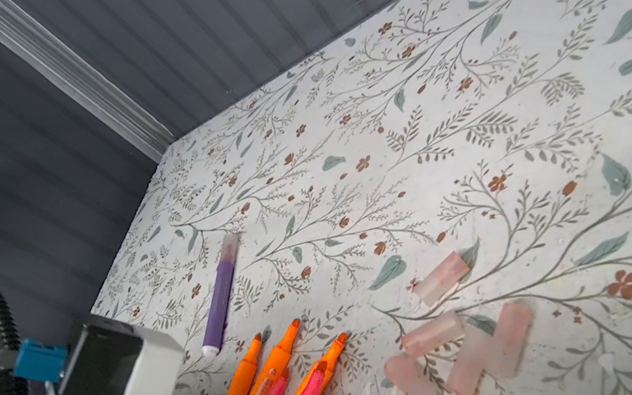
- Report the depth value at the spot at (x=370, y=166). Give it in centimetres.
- It's about 40.5 cm away.
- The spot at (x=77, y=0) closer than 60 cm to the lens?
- nope
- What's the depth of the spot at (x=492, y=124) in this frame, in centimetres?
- The camera is 33.2 cm from the spot at (x=492, y=124).
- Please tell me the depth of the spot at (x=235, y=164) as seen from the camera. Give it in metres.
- Looks like 0.619 m.
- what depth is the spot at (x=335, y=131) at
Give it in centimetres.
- Approximately 48.2 cm.
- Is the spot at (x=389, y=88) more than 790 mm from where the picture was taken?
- nope
